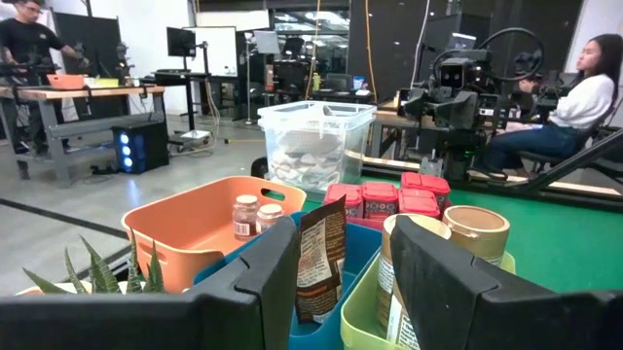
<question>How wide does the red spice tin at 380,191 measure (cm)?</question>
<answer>about 4.5 centimetres</answer>
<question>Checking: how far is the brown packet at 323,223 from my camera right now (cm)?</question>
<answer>about 26.0 centimetres</answer>
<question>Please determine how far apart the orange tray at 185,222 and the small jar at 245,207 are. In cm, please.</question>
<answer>about 9.0 centimetres</answer>
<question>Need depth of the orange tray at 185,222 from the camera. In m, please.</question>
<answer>about 0.448 metres</answer>
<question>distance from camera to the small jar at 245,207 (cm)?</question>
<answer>about 44.2 centimetres</answer>
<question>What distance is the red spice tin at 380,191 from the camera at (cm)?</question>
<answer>about 45.0 centimetres</answer>
